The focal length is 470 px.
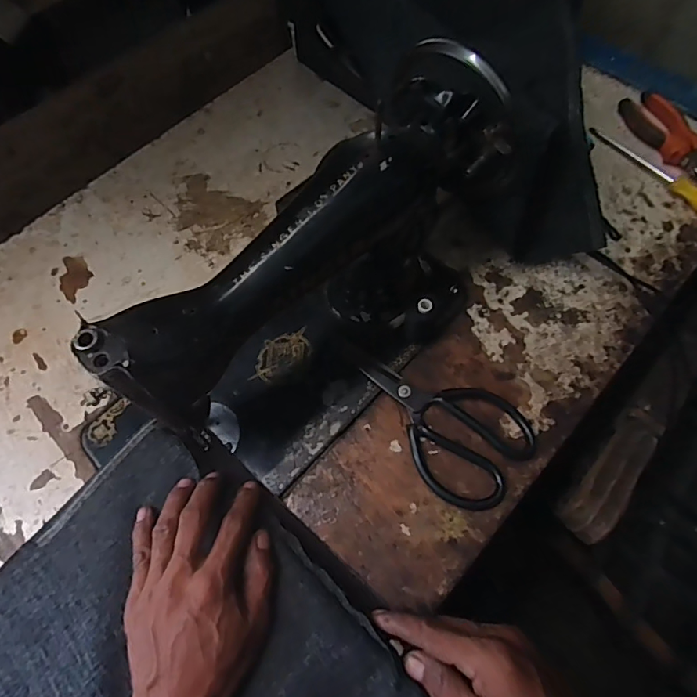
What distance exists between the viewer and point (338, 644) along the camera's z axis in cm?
35.4

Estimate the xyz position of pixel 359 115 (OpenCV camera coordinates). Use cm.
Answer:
(1.4, -30.0, 58.3)

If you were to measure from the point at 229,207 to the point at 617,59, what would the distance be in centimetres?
59.6

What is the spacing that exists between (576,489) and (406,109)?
400 mm

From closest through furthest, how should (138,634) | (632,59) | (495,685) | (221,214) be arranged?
1. (495,685)
2. (138,634)
3. (221,214)
4. (632,59)

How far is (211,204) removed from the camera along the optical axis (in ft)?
1.770

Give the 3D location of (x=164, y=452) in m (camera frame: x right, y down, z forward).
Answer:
(-0.161, 0.089, 0.421)

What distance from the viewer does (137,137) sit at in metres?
0.699

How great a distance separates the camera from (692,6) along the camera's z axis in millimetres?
587

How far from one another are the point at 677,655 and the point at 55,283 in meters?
0.931

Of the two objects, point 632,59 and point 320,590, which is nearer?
point 320,590

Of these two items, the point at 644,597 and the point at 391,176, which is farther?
the point at 644,597

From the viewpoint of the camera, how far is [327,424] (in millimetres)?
441

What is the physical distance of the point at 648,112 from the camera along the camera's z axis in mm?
558

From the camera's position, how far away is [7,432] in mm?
446

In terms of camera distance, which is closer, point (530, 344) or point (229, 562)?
point (229, 562)

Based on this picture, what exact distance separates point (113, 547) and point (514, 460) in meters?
0.345

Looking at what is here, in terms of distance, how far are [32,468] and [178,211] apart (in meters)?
0.299

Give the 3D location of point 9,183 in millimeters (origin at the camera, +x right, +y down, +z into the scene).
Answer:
(-445, -218, 608)

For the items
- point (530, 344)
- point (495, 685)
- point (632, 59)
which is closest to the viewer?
point (495, 685)

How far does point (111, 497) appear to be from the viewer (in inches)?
16.10

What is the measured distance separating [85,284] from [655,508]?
2.827 ft

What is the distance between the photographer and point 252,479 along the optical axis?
1.385ft
